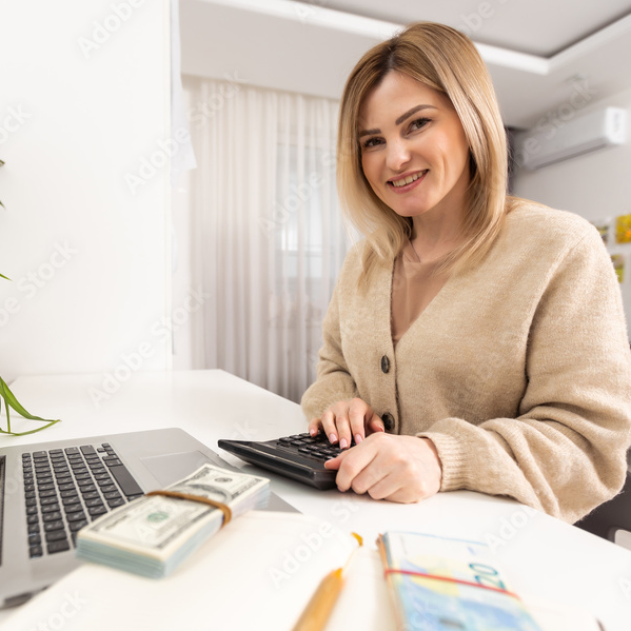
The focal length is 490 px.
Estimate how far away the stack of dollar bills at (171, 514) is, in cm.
30.4
